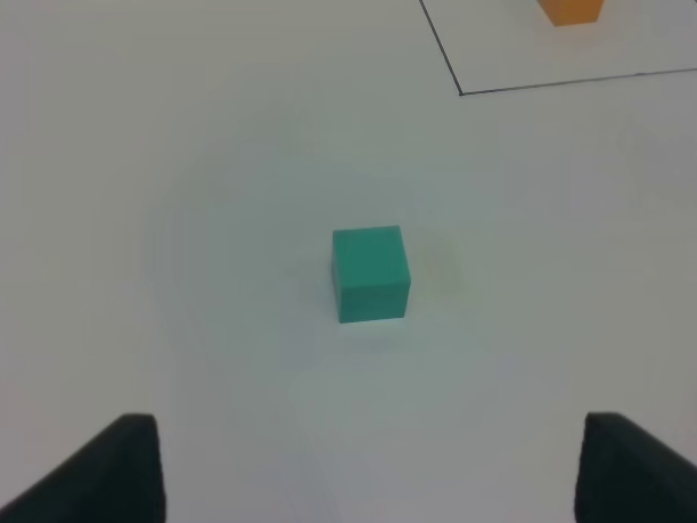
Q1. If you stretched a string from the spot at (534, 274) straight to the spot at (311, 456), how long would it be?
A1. 0.184 metres.

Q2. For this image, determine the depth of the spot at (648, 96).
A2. 0.550 metres.

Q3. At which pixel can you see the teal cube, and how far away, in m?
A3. (370, 274), 0.385 metres

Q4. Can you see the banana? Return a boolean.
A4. False

